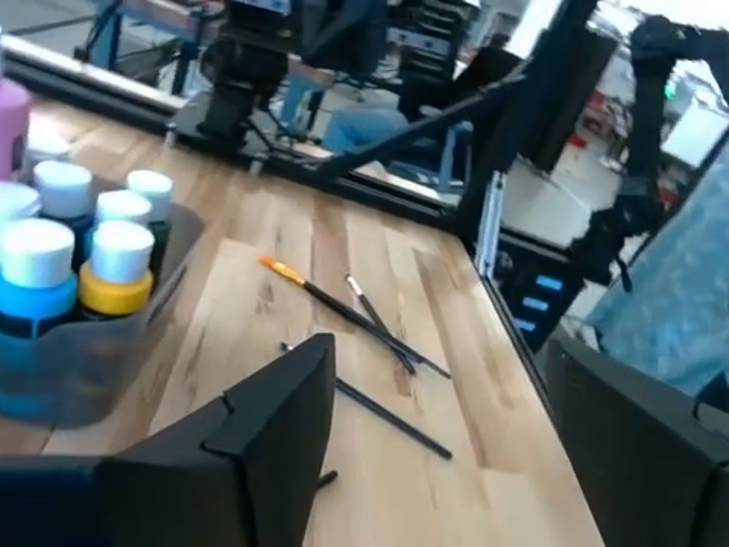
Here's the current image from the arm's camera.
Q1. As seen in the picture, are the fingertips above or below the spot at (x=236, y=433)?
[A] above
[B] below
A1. [A] above

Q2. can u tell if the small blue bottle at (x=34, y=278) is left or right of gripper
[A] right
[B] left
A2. [B] left

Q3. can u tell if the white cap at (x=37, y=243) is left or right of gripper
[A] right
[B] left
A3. [B] left

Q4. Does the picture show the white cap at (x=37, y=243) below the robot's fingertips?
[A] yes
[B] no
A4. [B] no

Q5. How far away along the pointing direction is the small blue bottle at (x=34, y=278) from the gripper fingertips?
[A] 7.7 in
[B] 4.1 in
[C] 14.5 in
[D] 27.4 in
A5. [B] 4.1 in

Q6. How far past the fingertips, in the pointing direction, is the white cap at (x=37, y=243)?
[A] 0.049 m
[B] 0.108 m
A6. [B] 0.108 m

